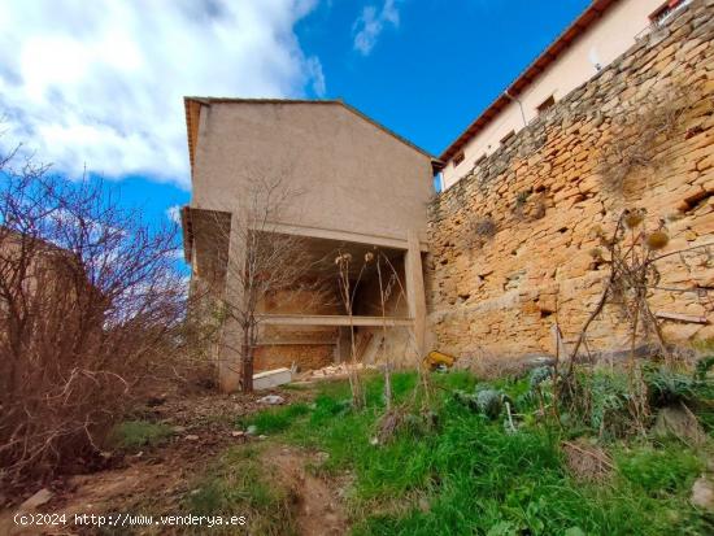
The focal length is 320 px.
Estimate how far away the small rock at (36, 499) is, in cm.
179.2
